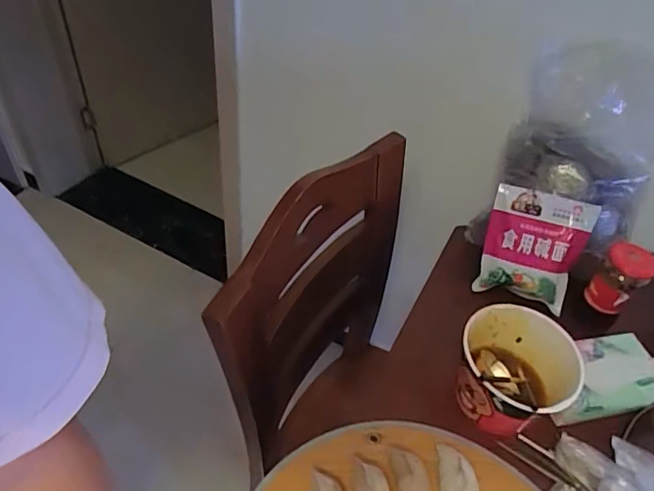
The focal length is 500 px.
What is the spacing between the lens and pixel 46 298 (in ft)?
0.89

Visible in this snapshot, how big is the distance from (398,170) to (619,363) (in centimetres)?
38.4

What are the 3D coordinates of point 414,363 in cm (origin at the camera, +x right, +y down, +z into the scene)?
(16.3, 21.8, 93.0)

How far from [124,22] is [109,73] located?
17.9 cm

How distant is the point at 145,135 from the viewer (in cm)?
165.6

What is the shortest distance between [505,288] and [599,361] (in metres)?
0.18

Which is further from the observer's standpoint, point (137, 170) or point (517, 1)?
point (137, 170)

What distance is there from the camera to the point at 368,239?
0.82m

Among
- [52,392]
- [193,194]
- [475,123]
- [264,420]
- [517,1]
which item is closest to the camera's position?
[52,392]

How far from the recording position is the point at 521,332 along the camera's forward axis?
26.27 inches

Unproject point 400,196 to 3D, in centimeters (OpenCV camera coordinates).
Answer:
(10.9, -7.3, 74.8)

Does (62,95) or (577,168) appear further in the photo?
(62,95)

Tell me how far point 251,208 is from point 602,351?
1051mm

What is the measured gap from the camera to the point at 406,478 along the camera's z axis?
558mm

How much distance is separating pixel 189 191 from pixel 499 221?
115.2 centimetres

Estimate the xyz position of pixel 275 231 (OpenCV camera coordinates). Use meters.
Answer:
(-0.060, -0.016, 0.589)

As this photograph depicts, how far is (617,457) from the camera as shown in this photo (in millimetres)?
549

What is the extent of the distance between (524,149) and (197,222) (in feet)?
3.76

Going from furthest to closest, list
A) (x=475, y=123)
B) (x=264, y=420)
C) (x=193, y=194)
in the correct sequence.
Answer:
(x=193, y=194), (x=475, y=123), (x=264, y=420)

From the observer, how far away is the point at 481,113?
0.77 meters

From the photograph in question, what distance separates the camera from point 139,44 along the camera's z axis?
1.53 metres

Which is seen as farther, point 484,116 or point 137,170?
point 137,170

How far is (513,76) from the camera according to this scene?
792 mm
